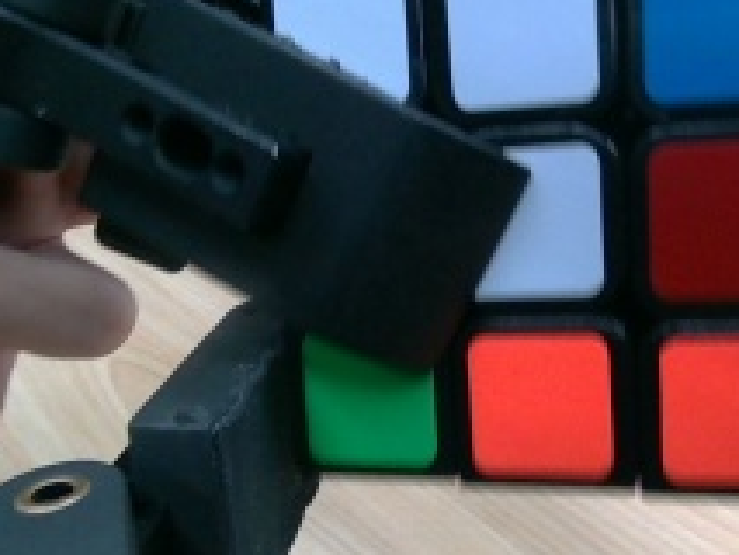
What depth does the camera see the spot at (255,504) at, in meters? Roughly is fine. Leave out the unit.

0.08

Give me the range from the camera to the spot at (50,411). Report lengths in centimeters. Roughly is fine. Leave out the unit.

30

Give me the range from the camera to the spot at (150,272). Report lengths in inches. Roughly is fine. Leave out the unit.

16

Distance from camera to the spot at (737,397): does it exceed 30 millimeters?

Yes.

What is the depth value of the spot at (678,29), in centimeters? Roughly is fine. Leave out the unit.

7

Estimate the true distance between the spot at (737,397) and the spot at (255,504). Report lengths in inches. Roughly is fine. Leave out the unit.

2

